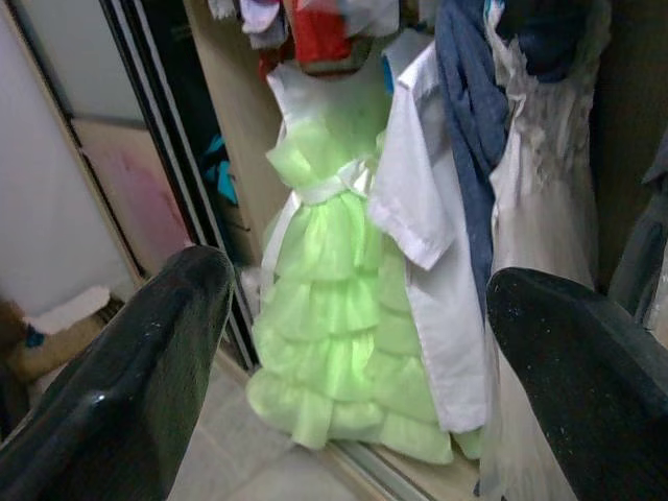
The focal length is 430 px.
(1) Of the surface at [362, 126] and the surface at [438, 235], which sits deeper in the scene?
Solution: the surface at [362, 126]
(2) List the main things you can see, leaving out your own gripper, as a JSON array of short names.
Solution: ["light green ruffled dress", "white long-sleeved garment", "dark blue garment", "long whitish dress", "red garment", "wardrobe", "sliding door", "tiled floor"]
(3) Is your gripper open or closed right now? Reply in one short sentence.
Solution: My gripper is open.
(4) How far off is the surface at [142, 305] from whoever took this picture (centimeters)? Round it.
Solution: 7 cm
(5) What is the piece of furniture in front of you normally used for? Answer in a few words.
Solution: Storing and hanging clothes
